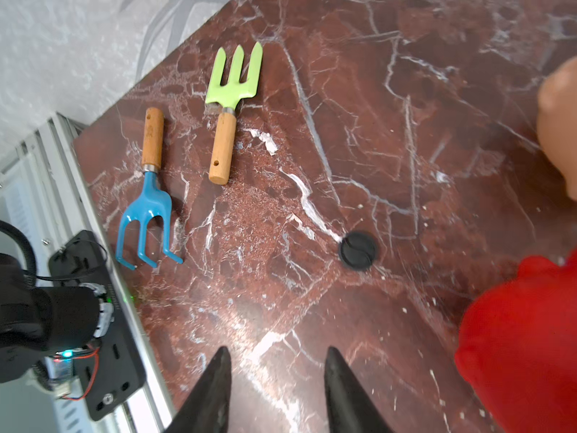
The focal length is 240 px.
To push the red pig at (543, 330) toward the black plug at (357, 250), should I put my hand on the left or right side of the red pig at (543, 330), as seen from the camera? right
To crop this photo so the black plug at (357, 250) is cut out but the red pig at (543, 330) stays in, which side should be trimmed: right or left? left
